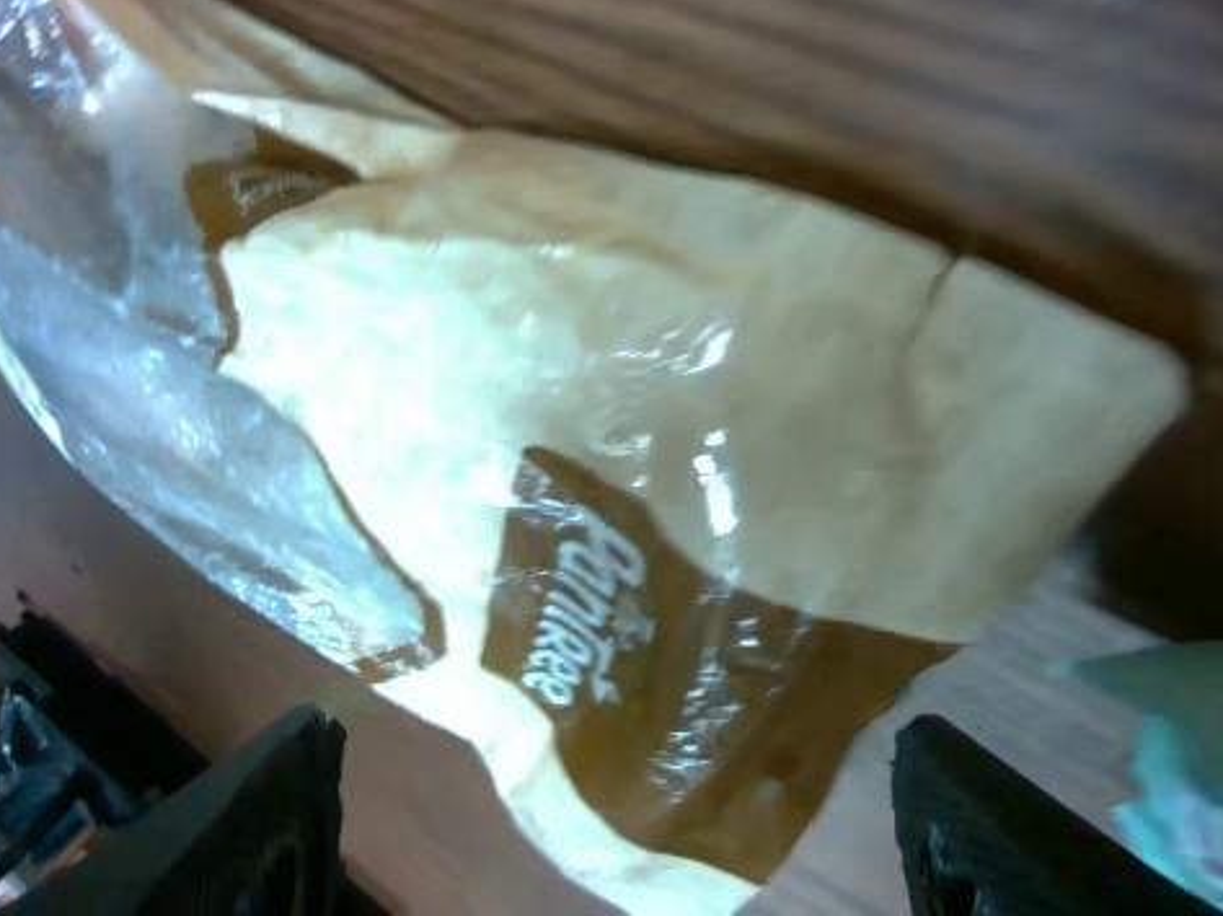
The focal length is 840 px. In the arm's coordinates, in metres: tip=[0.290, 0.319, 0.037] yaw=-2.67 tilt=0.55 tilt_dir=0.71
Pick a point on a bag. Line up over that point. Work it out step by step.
Bag: pixel (637, 451)
Where the gripper would land: (686, 687)
Error right in the image ≈ -0.010 m
Error up in the image ≈ 0.029 m
Image right, in the arm's axes = (cos(yaw), sin(yaw)) = (cos(-2.67), sin(-2.67)) = (-0.891, -0.454)
Image up, in the arm's axes = (-sin(yaw), cos(yaw)) = (0.454, -0.891)
Move = error right * image right + error up * image up = -0.010 * (-0.891, -0.454) + 0.029 * (0.454, -0.891) = (0.022, -0.021) m
New position = tip + move = (0.290, 0.319) + (0.022, -0.021) = (0.312, 0.298) m
Distance to move = sqrt(0.022^2 + (-0.021)^2) = 0.030 m
Lined up to begin with (within 0.02 m)? 0.030 >= 0.02, so no
